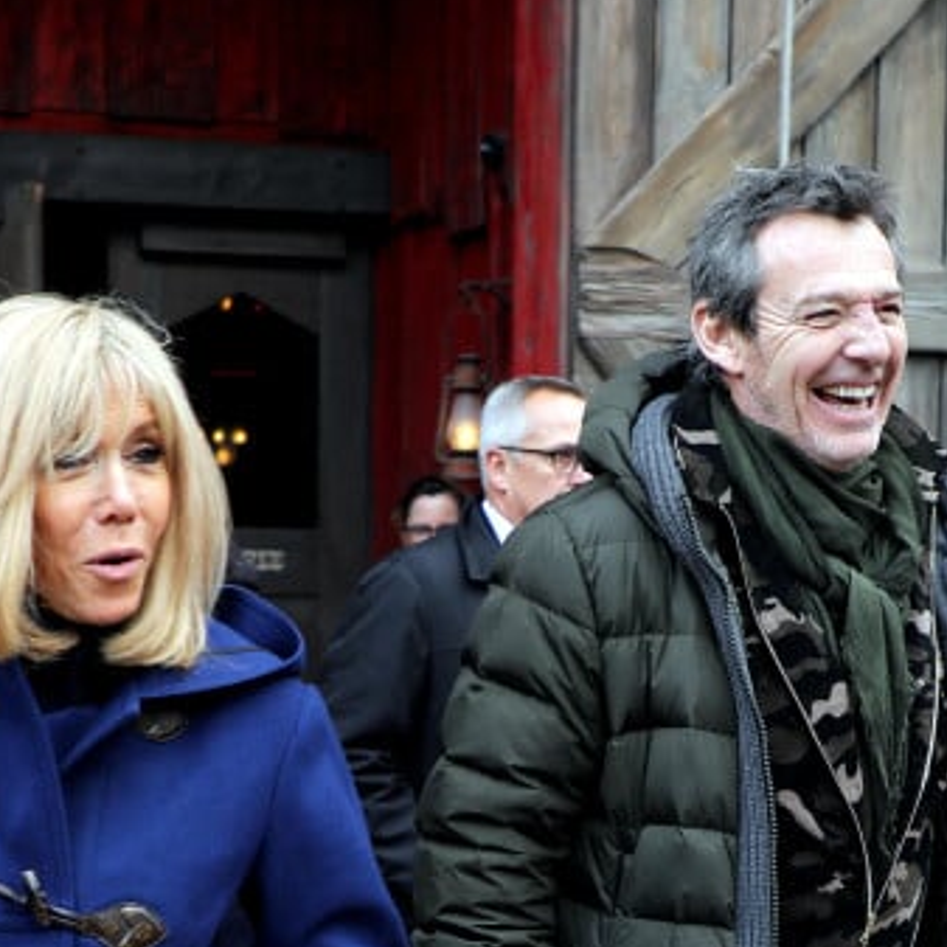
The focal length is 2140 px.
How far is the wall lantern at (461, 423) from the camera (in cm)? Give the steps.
Endpoints: (471, 353), (455, 477)
True size ≈ 36.1 cm
Size in the image = √((471 - 455)² + (477 - 353)²) = 125 px
Distance = focal length · true size / size in the image = 2140 · 36.1 / 125 = 618.0 cm
